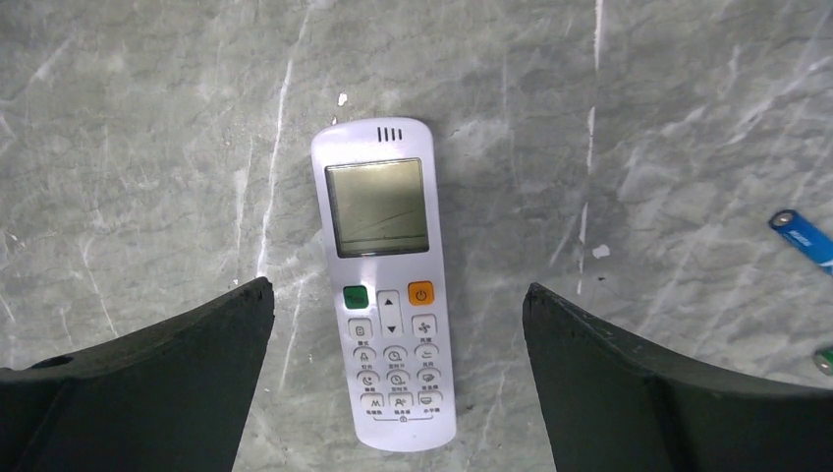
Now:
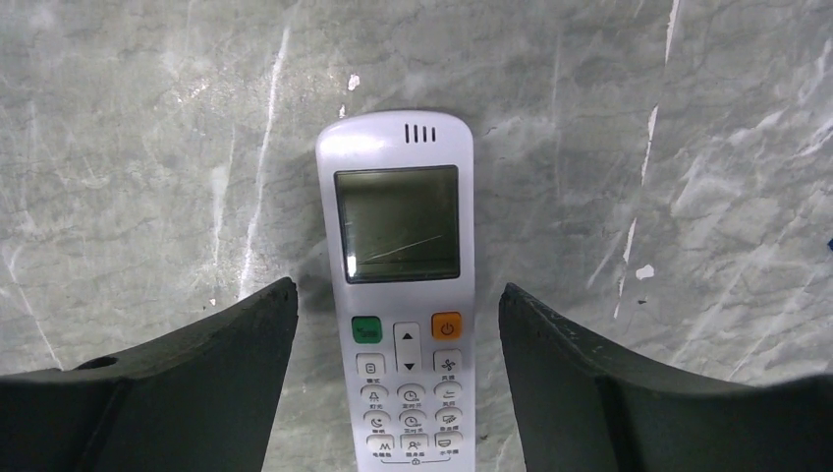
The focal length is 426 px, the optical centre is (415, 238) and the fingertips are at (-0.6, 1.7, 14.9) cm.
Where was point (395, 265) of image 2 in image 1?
[376, 242]
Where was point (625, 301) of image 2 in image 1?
[586, 278]
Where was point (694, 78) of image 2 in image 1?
[623, 82]
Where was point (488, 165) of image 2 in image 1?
[455, 161]
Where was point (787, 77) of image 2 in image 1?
[704, 77]
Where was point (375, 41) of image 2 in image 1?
[358, 67]
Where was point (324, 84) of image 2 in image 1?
[319, 101]
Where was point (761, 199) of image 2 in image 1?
[699, 183]
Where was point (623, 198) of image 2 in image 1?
[573, 185]
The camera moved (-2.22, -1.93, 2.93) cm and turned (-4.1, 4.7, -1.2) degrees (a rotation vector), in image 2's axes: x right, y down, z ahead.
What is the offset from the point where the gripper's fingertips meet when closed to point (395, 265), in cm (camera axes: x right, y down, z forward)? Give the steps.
Same point in image 1: (376, 242)
Lens distortion: small
Corrected for the turn = (376, 242) rotated by (4.1, -4.7, 1.2) degrees = (341, 210)
Disparity in y = 210 - 265 = -55 px
Pixels from centre = 210 - 238 = -28 px
Depth = (focal length × move down - pixels from centre × move ahead) / disparity = (426 × (-1.93) - (-28) × 2.93) / (-55) = (-822.18 - (-82.04)) / (-55) = -740.14 / (-55) = 13.5 cm
Right of the camera = (x - centre x) × depth / focal length = (395 - 415) × 13.5 / 426 = -0.6 cm
Down from the camera = (y - centre y) × depth / focal length = (265 - 238) × 13.5 / 426 = 0.9 cm
From the fingertips = (right, down, depth) - fingertips = (-0.6, 0.9, 13.5) - (-0.6, 1.7, 14.9) = (0.0, -0.8, -1.4) cm
Would the fingertips close on that exact spot? maybe
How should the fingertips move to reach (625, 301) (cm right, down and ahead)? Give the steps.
Same point in image 1: (586, 278)
Lens distortion: small
Corrected for the turn = (586, 278) rotated by (4.1, -4.7, 1.2) degrees = (545, 250)
Disparity in x = 545 - 625 = -80 px
Pixels from centre = 545 - 415 = 130 px
Depth = (focal length × move right - pixels from centre × move ahead) / disparity = (426 × (-2.22) - 130 × 2.93) / (-80) = (-945.72 - 380.9) / (-80) = -1326.62 / (-80) = 16.6 cm
Right of the camera = (x - centre x) × depth / focal length = (625 - 415) × 16.6 / 426 = 8.2 cm
Down from the camera = (y - centre y) × depth / focal length = (301 - 238) × 16.6 / 426 = 2.5 cm
From the fingertips = (right, down, depth) - fingertips = (8.2, 2.5, 16.6) - (-0.6, 1.7, 14.9) = (8.8, 0.8, 1.7) cm
Would the fingertips close on that exact spot? no
